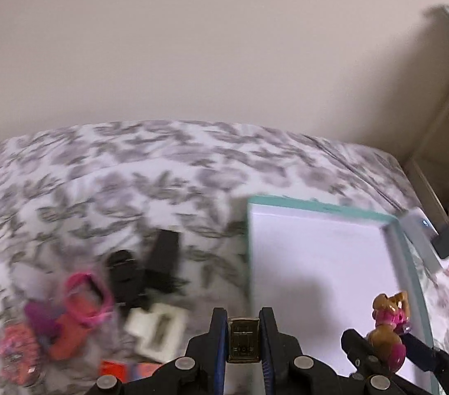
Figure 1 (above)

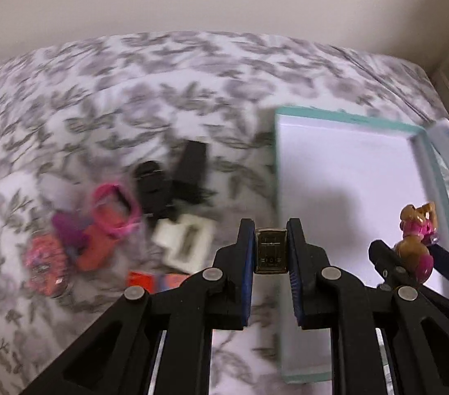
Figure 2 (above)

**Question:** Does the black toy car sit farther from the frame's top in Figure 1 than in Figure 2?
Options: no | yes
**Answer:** yes

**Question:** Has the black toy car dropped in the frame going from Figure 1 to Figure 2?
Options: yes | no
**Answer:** no

